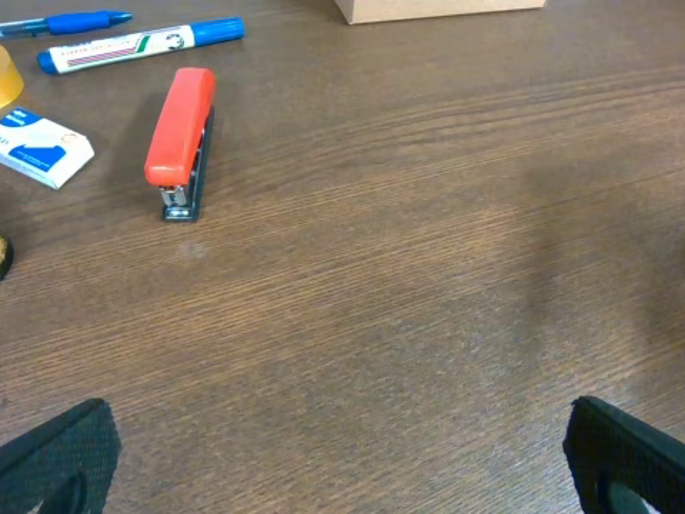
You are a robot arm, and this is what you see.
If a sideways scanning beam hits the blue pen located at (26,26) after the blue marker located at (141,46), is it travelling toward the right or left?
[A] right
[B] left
B
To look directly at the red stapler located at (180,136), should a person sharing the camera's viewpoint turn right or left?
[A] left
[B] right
A
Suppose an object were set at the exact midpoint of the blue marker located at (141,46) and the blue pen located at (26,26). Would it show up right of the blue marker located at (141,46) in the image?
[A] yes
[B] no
B
